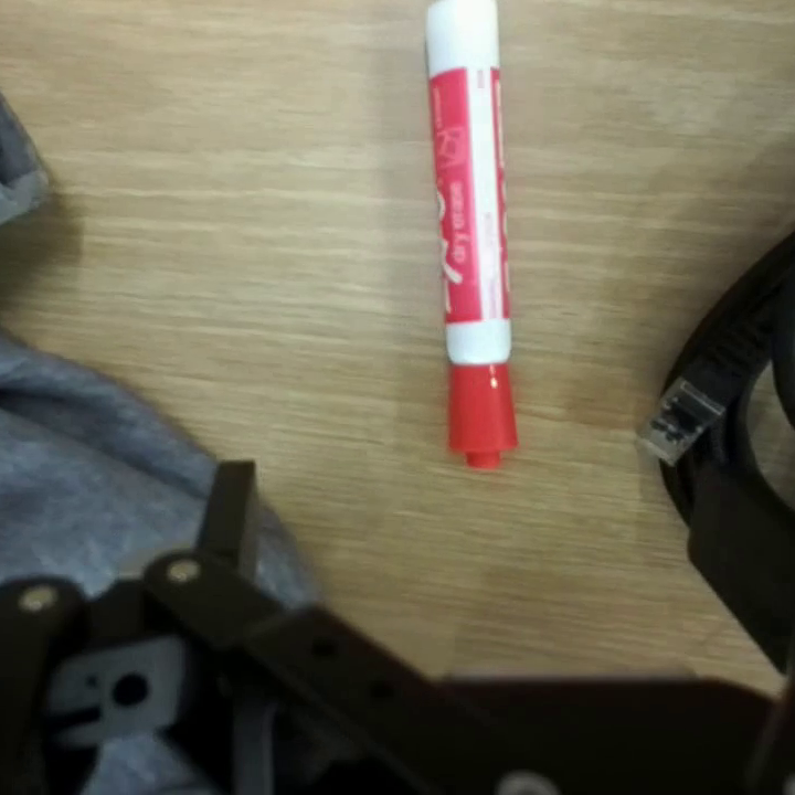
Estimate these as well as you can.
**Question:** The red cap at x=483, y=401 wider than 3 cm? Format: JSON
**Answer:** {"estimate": false}

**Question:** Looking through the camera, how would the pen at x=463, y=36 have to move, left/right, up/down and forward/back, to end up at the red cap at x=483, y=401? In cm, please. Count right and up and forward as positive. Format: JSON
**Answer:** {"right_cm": 0.7, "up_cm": -9.0, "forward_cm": 1.2}

